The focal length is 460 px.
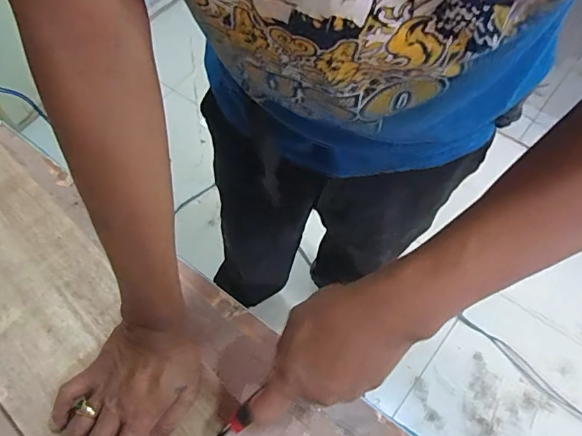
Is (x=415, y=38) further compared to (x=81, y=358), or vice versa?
(x=81, y=358)

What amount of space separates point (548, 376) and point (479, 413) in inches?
8.66

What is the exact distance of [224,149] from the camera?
0.636 meters

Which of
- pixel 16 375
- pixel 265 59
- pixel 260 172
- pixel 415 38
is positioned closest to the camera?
pixel 415 38

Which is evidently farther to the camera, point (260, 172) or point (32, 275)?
point (260, 172)

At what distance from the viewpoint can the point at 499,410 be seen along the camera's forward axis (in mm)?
1242

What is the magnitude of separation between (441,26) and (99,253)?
1.320 ft

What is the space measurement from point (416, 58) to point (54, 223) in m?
0.429

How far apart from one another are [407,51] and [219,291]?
1.069 feet

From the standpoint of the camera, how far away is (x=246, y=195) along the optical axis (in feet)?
2.170

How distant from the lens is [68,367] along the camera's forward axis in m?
0.433

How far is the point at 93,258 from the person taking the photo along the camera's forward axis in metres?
0.495

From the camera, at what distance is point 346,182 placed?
587mm

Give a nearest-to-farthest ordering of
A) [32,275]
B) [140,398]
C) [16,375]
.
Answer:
[140,398]
[16,375]
[32,275]

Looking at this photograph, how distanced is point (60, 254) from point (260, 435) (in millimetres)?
292

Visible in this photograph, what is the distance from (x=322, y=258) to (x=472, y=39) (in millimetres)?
906

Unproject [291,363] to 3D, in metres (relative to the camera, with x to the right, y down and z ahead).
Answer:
(0.000, 0.109, 0.341)

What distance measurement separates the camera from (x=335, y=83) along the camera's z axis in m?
0.297

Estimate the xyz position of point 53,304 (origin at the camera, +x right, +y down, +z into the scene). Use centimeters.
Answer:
(-25.4, 9.2, 46.4)

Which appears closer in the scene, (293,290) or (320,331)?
(320,331)

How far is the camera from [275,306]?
127.8cm

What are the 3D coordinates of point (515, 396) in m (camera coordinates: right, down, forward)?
(0.584, 0.474, 1.263)

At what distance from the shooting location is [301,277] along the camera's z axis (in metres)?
1.369
